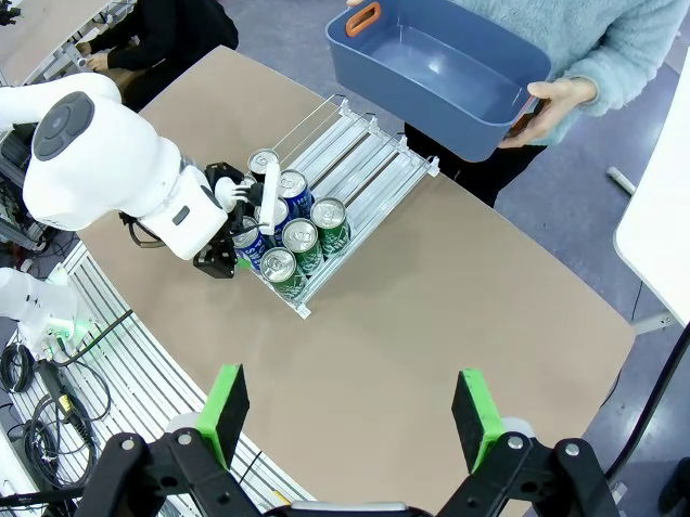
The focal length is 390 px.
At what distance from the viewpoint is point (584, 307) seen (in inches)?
24.61

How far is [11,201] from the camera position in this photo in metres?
1.582

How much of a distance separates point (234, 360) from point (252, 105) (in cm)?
55.0

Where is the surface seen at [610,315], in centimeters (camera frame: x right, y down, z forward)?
(50.3, 10.6, 61.5)

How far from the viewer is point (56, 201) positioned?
0.281 m

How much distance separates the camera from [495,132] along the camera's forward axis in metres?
0.428

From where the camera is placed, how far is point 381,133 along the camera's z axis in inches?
29.90

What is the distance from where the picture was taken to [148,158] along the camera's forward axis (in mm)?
318

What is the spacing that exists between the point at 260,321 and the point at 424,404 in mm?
311

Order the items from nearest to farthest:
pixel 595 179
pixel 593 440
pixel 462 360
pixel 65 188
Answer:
1. pixel 65 188
2. pixel 462 360
3. pixel 593 440
4. pixel 595 179

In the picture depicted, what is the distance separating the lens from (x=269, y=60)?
1968mm

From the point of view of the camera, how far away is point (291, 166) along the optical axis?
29.31 inches

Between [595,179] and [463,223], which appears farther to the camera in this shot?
[595,179]

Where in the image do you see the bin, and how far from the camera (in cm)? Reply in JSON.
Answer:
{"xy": [437, 68], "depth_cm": 55.1}

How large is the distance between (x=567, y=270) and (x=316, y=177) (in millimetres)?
512

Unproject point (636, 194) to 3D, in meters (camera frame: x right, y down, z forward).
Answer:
(0.648, -0.146, 0.690)

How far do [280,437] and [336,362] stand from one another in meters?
0.159
